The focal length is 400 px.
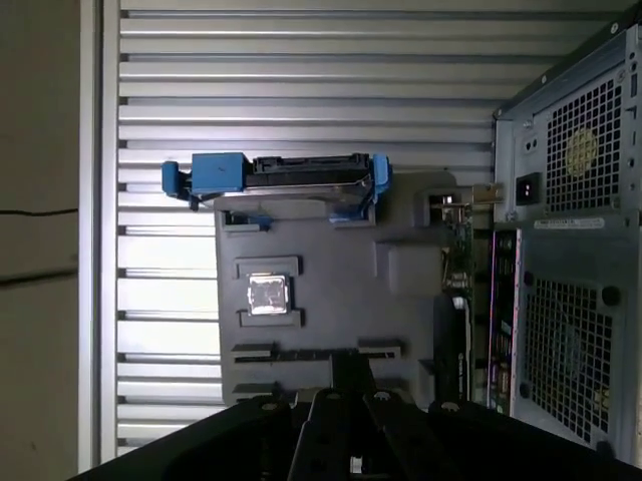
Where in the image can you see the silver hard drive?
(291, 175)

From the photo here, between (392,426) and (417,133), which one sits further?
(417,133)

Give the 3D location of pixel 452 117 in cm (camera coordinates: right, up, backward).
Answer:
(11.9, 11.6, -35.8)

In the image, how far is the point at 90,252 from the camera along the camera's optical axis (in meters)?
0.363

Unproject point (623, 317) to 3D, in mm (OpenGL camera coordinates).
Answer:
(150, -36, -195)

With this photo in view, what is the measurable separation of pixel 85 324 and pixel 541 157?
0.417 metres

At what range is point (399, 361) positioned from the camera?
1.162ft

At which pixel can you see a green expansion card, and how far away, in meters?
(459, 271), 0.286 meters

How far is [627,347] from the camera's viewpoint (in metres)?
0.193

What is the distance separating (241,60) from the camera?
361mm

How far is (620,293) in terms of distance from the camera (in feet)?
0.649

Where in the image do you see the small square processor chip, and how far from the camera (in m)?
(268, 294), 0.344 m

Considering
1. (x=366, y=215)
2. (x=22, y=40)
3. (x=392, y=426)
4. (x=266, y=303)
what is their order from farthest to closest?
(x=22, y=40)
(x=266, y=303)
(x=366, y=215)
(x=392, y=426)

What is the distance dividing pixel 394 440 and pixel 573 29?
417mm

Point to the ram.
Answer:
(300, 354)

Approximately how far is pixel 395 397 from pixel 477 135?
12.12 inches

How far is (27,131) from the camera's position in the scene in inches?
47.66

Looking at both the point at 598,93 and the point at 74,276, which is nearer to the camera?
the point at 598,93

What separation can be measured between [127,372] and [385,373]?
0.238 metres

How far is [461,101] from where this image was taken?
0.358m

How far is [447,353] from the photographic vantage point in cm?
29.4

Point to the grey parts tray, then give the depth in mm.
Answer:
(331, 291), 355 mm
